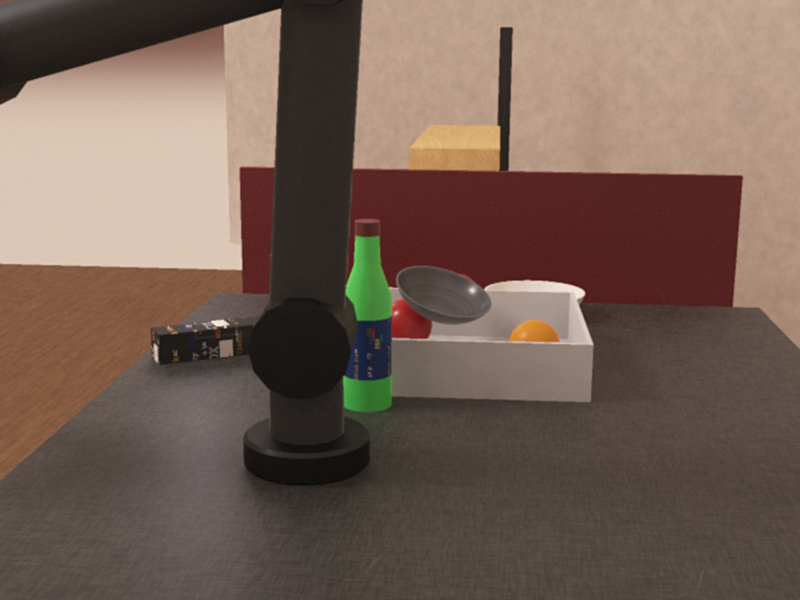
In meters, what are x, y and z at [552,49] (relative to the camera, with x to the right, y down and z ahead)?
(0.735, -1.208, 5.319)

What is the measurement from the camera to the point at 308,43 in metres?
1.047

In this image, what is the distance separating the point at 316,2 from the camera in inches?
40.22

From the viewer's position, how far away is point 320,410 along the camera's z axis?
1135 millimetres

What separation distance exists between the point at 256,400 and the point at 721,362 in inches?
26.14

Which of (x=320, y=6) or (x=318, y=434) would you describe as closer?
(x=320, y=6)

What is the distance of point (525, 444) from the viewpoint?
124.3cm

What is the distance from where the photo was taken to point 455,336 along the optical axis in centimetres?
168.5

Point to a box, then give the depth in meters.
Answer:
(201, 340), 1.555 meters

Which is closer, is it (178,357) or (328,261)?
(328,261)

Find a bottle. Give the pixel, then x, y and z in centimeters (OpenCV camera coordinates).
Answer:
(372, 325), at (-3.3, 3.1, 132.4)

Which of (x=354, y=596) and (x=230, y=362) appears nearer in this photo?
(x=354, y=596)

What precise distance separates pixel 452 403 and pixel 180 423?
335mm

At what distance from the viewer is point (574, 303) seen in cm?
159.1

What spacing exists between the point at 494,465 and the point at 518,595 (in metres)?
0.285

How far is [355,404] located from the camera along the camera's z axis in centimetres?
135.0

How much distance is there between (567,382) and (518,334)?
129 mm

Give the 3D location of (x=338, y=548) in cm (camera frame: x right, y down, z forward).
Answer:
(-5.5, 22.2, 98.5)

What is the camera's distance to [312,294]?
1.103 metres
